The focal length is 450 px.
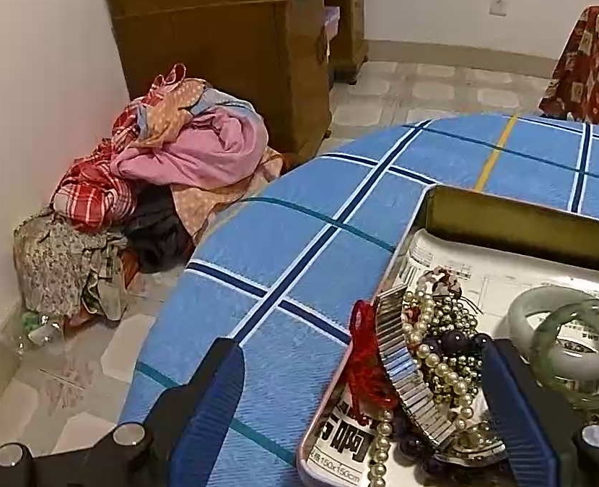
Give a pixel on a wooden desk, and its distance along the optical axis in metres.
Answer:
(241, 22), 1.053 metres

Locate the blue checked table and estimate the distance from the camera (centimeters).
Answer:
(284, 268), 27.4 centimeters

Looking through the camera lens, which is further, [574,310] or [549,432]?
[574,310]

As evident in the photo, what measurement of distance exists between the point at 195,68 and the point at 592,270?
118.0 centimetres

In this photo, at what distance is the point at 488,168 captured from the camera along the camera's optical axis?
337 mm

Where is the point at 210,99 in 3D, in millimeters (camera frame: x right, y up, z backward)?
(-250, 386, -1151)

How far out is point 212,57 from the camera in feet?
3.759

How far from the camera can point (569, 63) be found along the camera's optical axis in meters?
1.149

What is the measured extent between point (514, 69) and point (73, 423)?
7.579 ft

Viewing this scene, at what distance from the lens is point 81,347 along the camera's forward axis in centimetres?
98.9

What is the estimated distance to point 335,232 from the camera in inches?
11.69

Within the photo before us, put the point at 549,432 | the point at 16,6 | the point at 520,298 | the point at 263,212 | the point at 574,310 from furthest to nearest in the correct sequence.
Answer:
the point at 16,6 → the point at 263,212 → the point at 520,298 → the point at 574,310 → the point at 549,432

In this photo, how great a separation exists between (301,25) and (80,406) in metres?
1.100

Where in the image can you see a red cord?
(364,355)

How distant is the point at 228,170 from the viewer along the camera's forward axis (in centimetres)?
109.2

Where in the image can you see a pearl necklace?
[439,347]

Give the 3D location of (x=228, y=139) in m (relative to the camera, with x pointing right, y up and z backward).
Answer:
(-0.184, 0.260, -1.099)

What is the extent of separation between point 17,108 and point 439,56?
6.237ft

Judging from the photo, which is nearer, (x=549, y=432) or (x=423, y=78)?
(x=549, y=432)

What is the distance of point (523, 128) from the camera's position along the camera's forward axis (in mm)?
379

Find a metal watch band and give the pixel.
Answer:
(407,376)

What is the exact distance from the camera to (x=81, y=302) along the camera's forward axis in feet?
3.203
